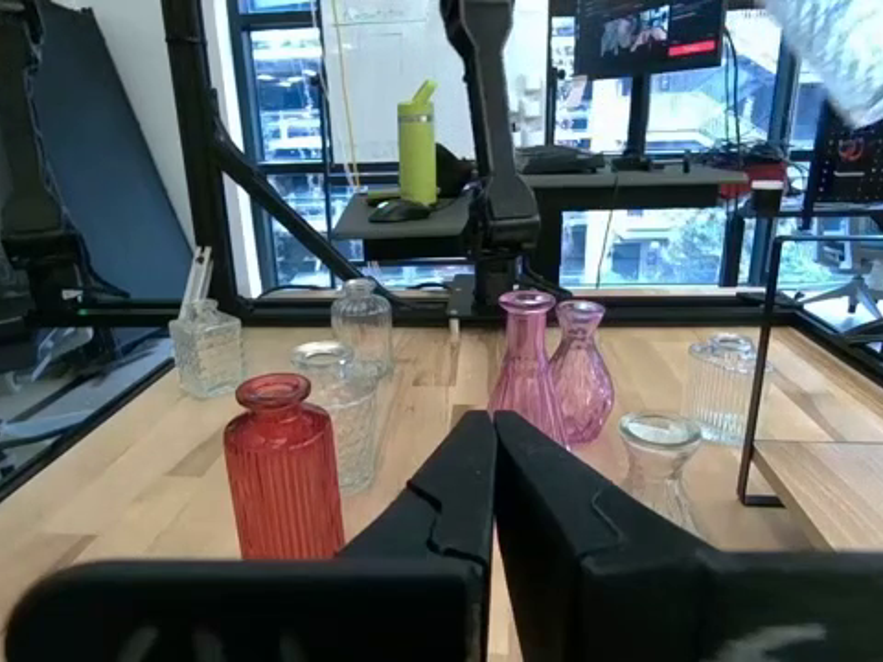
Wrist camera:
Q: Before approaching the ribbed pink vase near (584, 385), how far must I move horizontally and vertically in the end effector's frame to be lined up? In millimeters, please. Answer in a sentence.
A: To center the ribbed pink vase near (584, 385) on the tool axis, the gripper moves 101 millimeters right and 147 millimeters down.
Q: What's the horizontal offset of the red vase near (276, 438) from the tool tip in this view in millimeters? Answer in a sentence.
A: The lateral shift required before the jaws line up with the red vase near (276, 438) is 86 millimeters left.
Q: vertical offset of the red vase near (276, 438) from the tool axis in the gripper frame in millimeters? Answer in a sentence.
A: The gripper-frame vertical offset from the gripper line to the red vase near (276, 438) comes out to 86 millimeters down.
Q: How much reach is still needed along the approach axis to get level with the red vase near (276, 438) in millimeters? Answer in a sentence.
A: The gripper's remaining advance to be level with the red vase near (276, 438) is 143 millimeters.
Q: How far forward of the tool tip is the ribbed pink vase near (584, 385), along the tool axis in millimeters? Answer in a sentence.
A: To be level with the ribbed pink vase near (584, 385), the gripper must still advance 329 millimeters.
